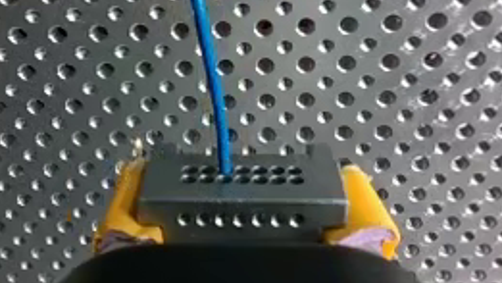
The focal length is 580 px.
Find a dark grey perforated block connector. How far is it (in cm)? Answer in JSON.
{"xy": [276, 203], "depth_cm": 11.1}
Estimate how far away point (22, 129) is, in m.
0.31
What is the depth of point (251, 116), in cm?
30.5
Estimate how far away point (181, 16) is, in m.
0.28
